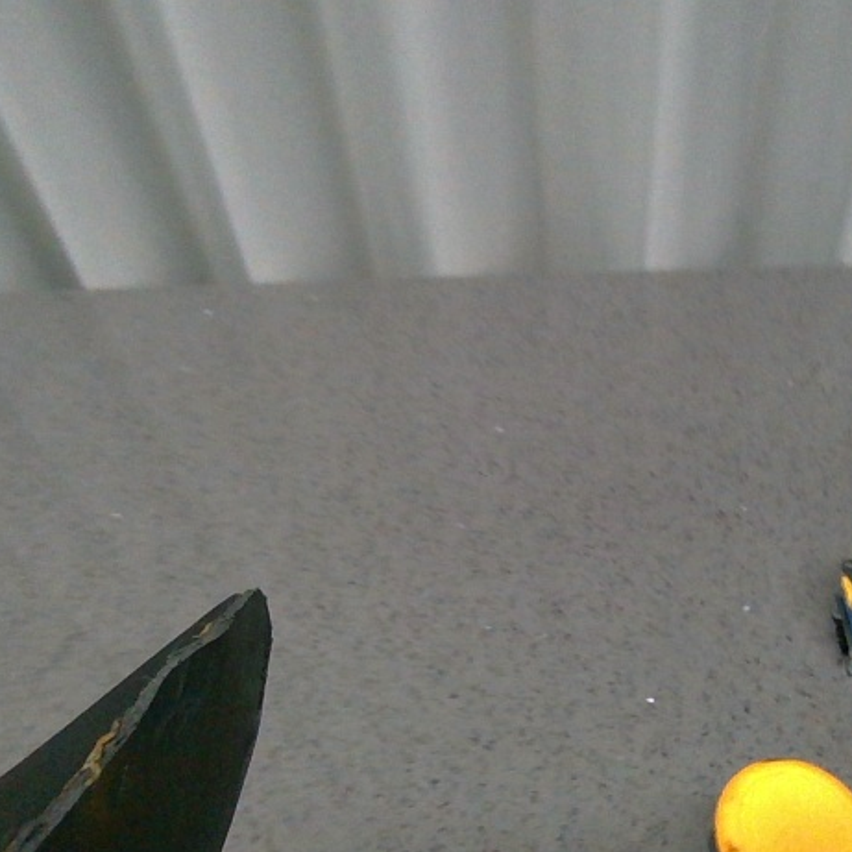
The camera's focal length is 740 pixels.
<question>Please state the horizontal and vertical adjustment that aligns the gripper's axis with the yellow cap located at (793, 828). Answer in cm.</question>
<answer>6.6cm to the right and 10.4cm down to line up with the yellow cap located at (793, 828).</answer>
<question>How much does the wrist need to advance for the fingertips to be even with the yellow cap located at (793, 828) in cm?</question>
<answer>It's 3.4cm.</answer>
